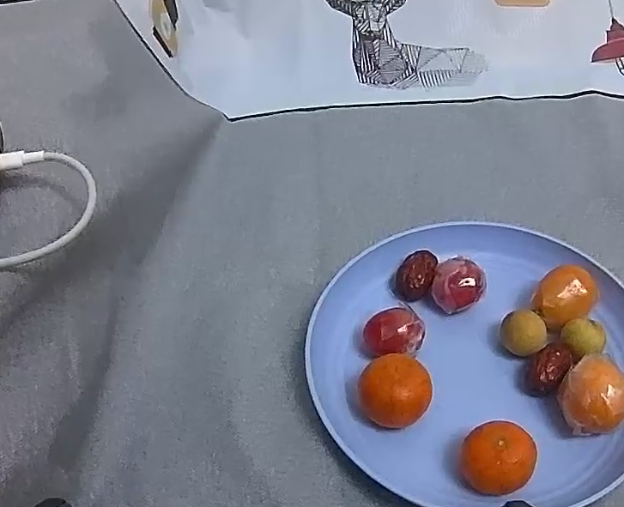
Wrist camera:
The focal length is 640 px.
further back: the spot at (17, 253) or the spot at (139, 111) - the spot at (139, 111)
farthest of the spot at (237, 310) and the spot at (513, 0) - the spot at (513, 0)
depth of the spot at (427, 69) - 592 mm
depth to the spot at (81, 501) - 281 mm
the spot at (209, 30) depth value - 619 mm
